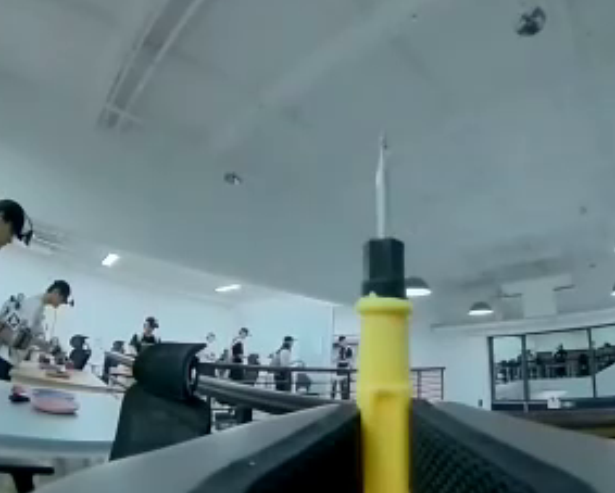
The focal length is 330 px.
Query: Is the point at (444, 174) further away from the camera than the point at (592, 298)?
Result: no
Query: Which is closest to the camera between the point at (231, 203) and the point at (146, 120)?
Result: the point at (146, 120)
Query: Compute the norm of the vector from the point at (592, 298) to the point at (472, 5).
Result: around 6.34 m
Query: which is nearer, the point at (563, 94) or the point at (472, 5)
Result: the point at (472, 5)
Query: camera to the point at (385, 46) distance pls
Result: around 2.41 m
Query: how far is the point at (385, 46) from the point at (444, 174) in real life
Result: around 1.95 m
Query: Can you estimate how far the point at (146, 120) is from the point at (563, 94)?
Result: around 4.39 m
